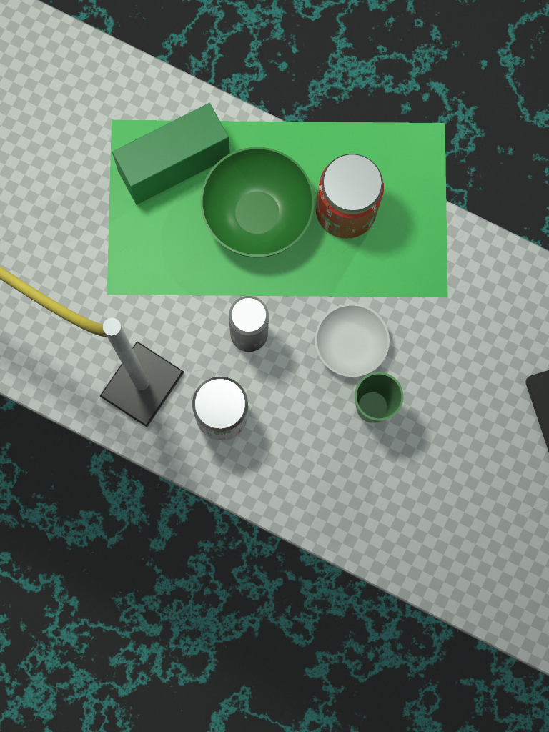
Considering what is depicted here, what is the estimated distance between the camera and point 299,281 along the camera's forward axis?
6.404 feet

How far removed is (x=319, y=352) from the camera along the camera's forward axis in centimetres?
191.1

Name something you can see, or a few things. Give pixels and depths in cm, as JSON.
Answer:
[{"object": "block", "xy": [172, 153], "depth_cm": 188.7}, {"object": "bowl", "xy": [257, 201], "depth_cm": 196.6}]

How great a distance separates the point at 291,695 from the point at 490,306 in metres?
0.983

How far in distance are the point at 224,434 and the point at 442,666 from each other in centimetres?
96.4

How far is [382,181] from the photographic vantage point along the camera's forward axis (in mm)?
1842

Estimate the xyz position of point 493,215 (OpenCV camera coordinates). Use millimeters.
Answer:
(438, -301, 2740)

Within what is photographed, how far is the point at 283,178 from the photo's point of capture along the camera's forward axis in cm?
195.6

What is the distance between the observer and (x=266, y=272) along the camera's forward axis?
195.3 cm

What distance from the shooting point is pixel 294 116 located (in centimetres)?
276.8

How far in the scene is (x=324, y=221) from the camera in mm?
1924

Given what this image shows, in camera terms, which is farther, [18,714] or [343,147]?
[18,714]

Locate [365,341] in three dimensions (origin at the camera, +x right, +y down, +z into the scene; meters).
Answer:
(0.129, -0.035, 1.935)

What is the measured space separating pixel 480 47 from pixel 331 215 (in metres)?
1.083

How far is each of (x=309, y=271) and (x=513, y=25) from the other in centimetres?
111.2

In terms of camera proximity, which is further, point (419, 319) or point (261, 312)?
point (419, 319)

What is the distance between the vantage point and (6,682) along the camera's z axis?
2.574 m
